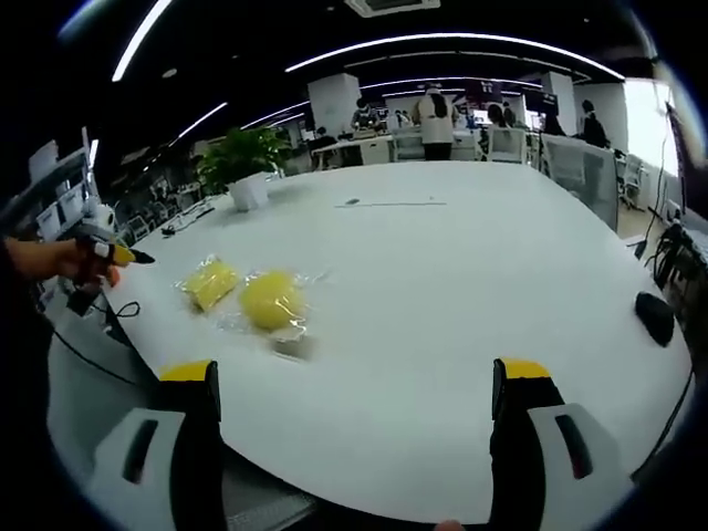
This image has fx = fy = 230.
Is the spot at (503,260) more remote from the camera than the spot at (233,162)? (Y/N) -> N.
Would you say the potted plant @ (249,184) lies more than 10 inches from where the camera is? (Y/N) -> Y.
Give me the direct distance from the potted plant @ (249,184) to the spot at (233,162). (Unit: inches) -> Somewhere around 4.1 inches.
Guess how far the spot at (295,159) is from the lens. (Unit: inches) -> Its depth is about 197.4 inches.
